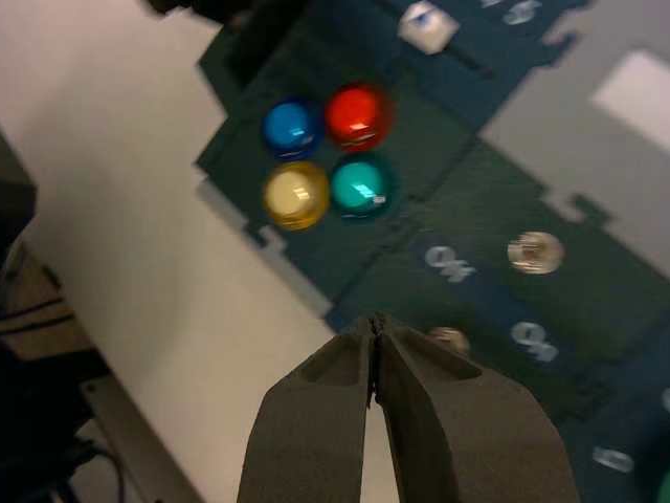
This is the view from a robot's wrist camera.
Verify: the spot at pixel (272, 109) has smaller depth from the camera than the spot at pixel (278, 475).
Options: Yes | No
No
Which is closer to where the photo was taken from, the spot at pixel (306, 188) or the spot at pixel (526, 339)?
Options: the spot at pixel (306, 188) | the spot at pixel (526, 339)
the spot at pixel (526, 339)
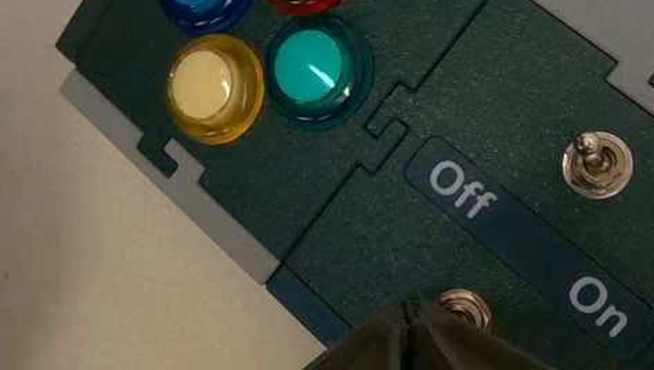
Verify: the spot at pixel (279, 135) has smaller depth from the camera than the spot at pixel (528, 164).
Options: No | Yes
No
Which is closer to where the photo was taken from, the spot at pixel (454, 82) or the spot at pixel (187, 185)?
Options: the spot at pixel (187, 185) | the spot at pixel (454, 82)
the spot at pixel (454, 82)
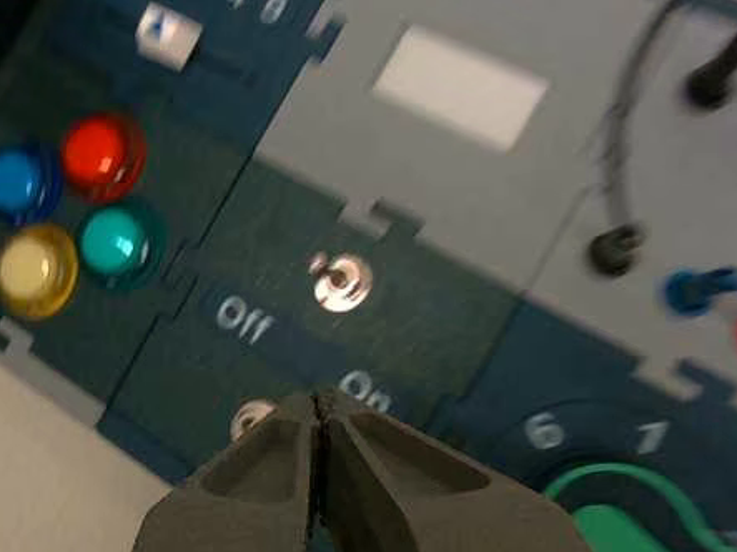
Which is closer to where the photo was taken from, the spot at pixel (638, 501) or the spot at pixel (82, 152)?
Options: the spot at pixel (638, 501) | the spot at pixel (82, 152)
the spot at pixel (638, 501)
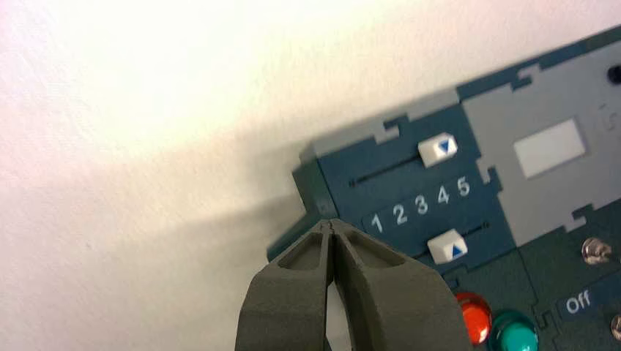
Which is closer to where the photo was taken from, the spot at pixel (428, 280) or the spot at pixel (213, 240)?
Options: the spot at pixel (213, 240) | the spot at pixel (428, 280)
the spot at pixel (428, 280)
